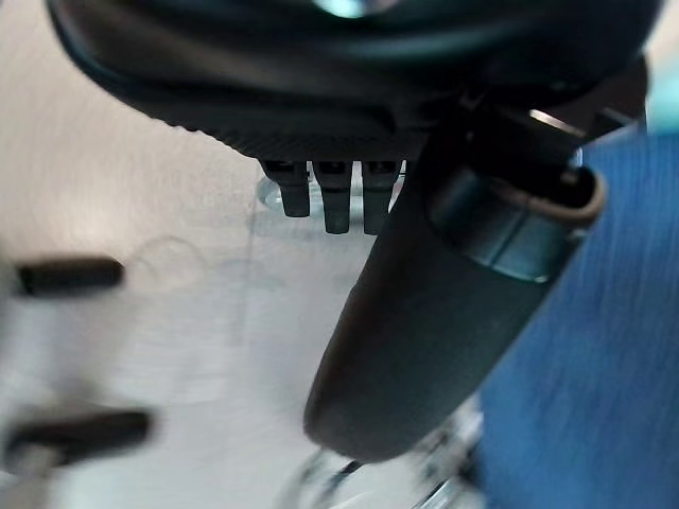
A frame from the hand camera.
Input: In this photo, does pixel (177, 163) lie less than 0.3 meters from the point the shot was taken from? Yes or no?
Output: No
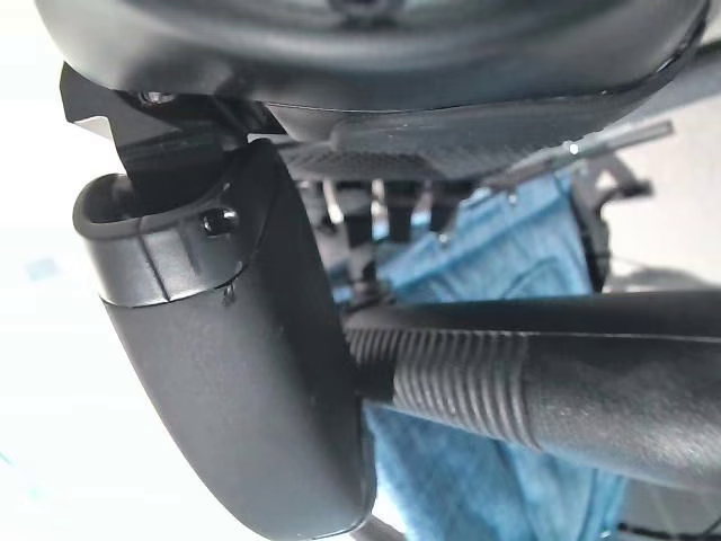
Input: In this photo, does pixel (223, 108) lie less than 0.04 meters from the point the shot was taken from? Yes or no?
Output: No
